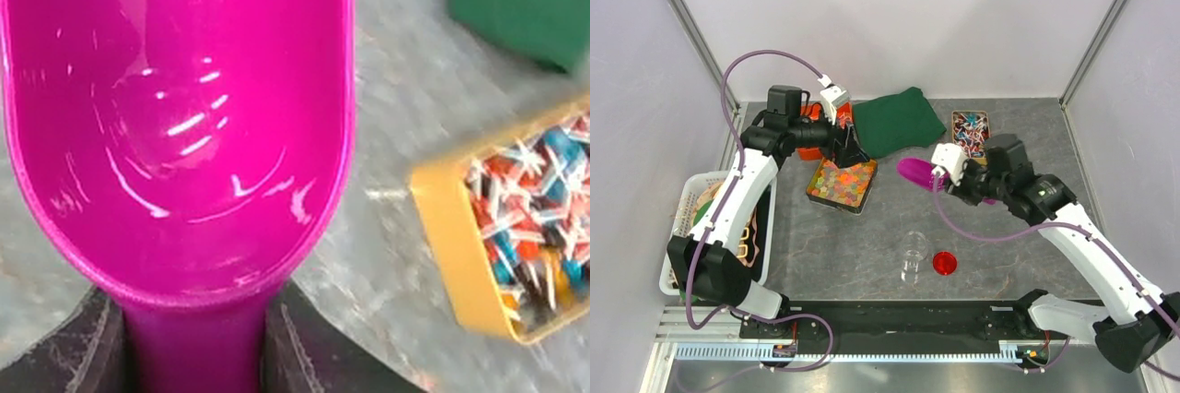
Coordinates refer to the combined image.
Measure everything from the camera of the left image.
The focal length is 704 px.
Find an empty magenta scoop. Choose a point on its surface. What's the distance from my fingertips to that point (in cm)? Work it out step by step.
Where the fingertips would meet: pixel (199, 281), depth ≈ 14.9 cm
Empty magenta scoop: pixel (173, 20), depth ≈ 12.8 cm
Forward = object depth − fingertip depth = 12.8 − 14.9 = -2.1 cm
Right of the fingertips ≈ -0.5 cm
Down from the fingertips ≈ -5.0 cm
Total distance = √(forward² + right² + down²) = √((-2.1)² + (-0.5)² + (-5.0)²) = 5.4 cm
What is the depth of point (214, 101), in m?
0.125
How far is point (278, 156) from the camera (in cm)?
12.0
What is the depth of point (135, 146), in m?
0.120
